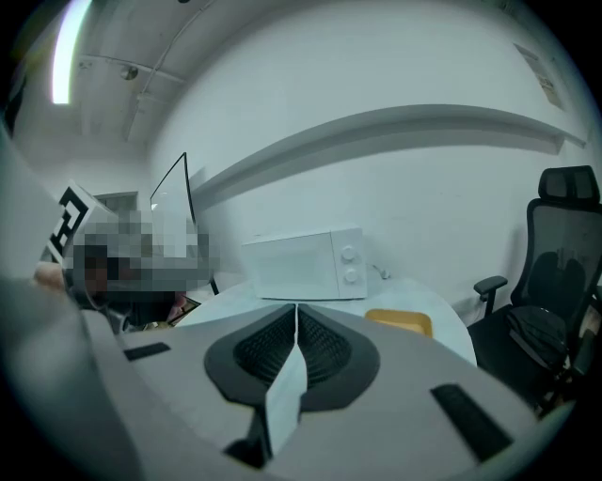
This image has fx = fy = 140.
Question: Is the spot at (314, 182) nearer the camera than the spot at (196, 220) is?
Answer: Yes

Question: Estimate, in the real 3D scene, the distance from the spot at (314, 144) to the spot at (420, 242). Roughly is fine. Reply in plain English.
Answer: My estimate is 80cm.

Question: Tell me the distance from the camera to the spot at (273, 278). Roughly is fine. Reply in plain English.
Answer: I'd say 52cm.

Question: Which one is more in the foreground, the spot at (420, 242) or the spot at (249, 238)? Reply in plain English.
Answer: Looks like the spot at (420, 242).

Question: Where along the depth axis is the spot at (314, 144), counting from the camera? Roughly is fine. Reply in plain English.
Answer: Roughly 73cm from the viewpoint.

